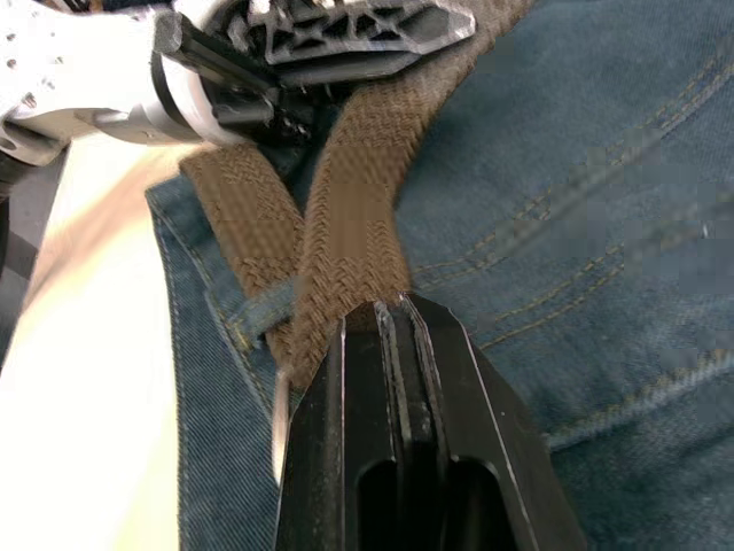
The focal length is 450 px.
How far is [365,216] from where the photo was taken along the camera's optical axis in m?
0.143

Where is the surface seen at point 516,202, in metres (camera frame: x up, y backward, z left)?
(0.024, -0.152, -0.051)

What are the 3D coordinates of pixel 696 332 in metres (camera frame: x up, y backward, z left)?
(-0.013, -0.099, -0.074)

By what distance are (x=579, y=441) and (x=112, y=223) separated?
0.352 meters

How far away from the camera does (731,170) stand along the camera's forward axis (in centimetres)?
12.6

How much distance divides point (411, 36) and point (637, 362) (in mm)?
111

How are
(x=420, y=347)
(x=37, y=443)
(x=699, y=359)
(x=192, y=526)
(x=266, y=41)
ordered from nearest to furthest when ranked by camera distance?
1. (x=420, y=347)
2. (x=699, y=359)
3. (x=192, y=526)
4. (x=266, y=41)
5. (x=37, y=443)

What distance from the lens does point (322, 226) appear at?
0.133 m

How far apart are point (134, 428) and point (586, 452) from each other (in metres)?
0.185

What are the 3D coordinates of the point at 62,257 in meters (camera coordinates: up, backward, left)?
(0.011, -0.343, 0.234)

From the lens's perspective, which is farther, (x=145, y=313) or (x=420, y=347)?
(x=145, y=313)

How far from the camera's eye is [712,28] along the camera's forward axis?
0.539ft

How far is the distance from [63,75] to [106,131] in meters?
0.031

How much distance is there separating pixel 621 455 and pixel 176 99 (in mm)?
190

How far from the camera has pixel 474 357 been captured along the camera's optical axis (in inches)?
2.72

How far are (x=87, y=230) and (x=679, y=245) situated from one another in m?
0.385

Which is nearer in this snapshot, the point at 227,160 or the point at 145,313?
the point at 227,160

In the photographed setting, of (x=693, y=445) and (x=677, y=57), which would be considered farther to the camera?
(x=677, y=57)

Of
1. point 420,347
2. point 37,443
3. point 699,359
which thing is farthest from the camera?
point 37,443

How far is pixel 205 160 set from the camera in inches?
6.97

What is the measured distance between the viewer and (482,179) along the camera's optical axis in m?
0.165

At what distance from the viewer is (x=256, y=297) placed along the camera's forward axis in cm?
12.9

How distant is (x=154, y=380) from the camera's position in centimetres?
21.1
